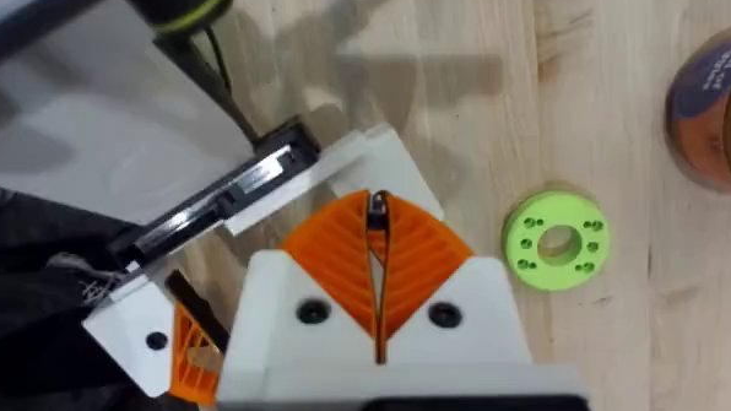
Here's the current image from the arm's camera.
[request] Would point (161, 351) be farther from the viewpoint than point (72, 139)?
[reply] Yes
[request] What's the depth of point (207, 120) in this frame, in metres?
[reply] 0.160 m
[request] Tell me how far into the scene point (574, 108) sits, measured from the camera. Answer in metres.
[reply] 0.364 m
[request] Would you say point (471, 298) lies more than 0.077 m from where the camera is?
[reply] Yes
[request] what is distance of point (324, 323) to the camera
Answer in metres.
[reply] 0.132 m
